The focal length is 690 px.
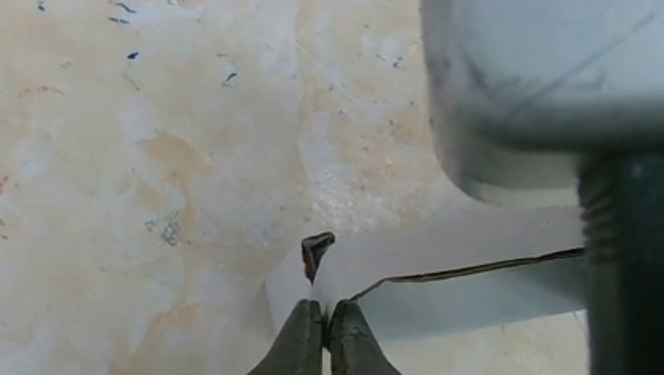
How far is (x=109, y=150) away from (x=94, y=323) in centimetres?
5.7

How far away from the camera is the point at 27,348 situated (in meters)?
0.210

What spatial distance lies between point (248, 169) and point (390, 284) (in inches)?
4.21

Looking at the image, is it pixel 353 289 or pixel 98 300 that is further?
pixel 98 300

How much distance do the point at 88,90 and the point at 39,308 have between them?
0.074 meters

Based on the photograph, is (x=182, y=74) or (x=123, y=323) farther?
(x=182, y=74)

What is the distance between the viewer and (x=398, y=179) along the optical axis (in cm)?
24.4

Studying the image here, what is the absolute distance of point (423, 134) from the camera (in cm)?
25.0

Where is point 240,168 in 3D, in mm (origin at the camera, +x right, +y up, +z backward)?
(-31, 6, -236)

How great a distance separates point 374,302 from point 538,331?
0.119 m

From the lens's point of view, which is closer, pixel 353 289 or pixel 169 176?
pixel 353 289

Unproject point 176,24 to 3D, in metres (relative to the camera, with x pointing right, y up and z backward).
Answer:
(-0.055, 0.057, -0.245)

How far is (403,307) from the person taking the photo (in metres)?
0.145

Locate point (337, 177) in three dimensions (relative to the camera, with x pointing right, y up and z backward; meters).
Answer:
(0.002, 0.003, -0.241)

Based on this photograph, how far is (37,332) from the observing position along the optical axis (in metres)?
0.212

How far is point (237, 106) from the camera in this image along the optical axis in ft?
0.791

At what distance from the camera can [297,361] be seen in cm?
10.3

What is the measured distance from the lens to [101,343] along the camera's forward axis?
0.214 meters

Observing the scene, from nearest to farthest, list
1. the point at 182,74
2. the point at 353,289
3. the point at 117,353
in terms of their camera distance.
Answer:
the point at 353,289 < the point at 117,353 < the point at 182,74

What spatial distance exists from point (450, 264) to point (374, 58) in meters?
0.127

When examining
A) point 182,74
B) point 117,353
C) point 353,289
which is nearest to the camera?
point 353,289

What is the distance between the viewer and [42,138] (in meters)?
0.227
